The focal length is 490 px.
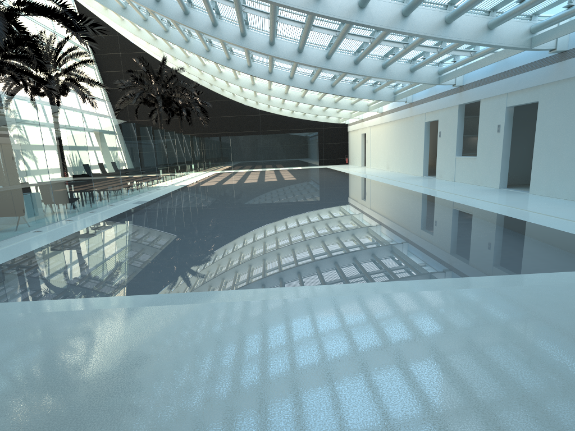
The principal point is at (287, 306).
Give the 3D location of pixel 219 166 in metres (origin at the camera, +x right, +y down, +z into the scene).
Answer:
(-5.49, -11.38, 39.73)

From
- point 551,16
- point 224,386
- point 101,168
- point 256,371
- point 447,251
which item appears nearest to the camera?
point 224,386

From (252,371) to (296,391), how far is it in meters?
0.42

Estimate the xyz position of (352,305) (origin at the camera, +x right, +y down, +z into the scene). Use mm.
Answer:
(595, -9, 4452)

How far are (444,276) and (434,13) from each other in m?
8.05

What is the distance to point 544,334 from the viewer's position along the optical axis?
3.59 metres

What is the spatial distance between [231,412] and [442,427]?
113cm

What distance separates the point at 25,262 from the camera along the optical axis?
24.0 ft

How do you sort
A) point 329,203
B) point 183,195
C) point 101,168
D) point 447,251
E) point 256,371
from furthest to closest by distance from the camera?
point 183,195 → point 101,168 → point 329,203 → point 447,251 → point 256,371

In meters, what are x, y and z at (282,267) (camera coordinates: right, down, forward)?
(-0.07, -0.49, 6.20)

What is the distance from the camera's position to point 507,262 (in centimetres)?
592

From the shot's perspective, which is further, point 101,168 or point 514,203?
point 101,168

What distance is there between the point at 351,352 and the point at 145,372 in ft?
4.65

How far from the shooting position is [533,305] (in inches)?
167

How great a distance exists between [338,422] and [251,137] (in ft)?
129

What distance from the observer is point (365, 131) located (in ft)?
110

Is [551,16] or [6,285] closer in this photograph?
[6,285]

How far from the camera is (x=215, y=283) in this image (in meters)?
5.63

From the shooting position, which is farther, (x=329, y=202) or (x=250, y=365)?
(x=329, y=202)

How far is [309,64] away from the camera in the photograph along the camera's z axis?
53.5ft

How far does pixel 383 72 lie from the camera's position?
649 inches

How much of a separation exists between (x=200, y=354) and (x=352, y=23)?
9941 millimetres

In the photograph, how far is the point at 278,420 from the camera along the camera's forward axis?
2.62 m
